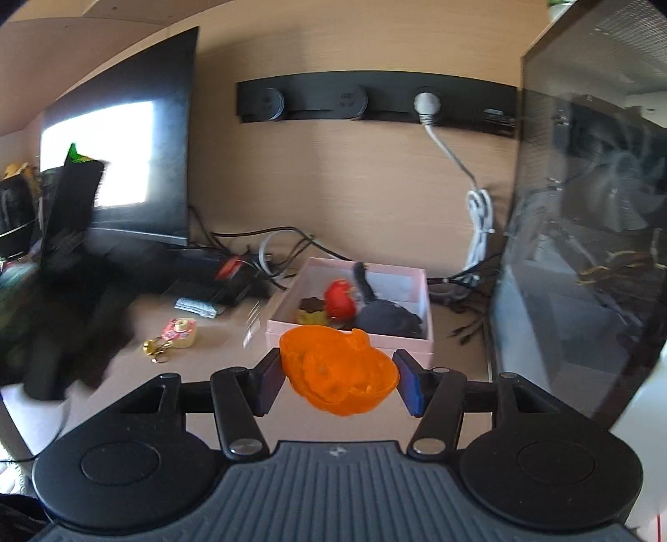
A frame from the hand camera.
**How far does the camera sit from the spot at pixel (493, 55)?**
Seen from the camera, the spot at pixel (493, 55) lies at a depth of 13.9 in.

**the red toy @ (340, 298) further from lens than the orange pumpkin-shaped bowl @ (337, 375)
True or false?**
True

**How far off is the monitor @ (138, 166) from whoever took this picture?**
The monitor @ (138, 166) sits 19.9 in from the camera.

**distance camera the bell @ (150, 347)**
The range from the camera to the bell @ (150, 347) is 15.2 in.

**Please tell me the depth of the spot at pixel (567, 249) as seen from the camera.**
The scene depth at the spot at pixel (567, 249) is 8.9 in.

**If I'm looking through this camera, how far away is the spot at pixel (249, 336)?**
Looking through the camera, the spot at pixel (249, 336) is about 17.4 in away.

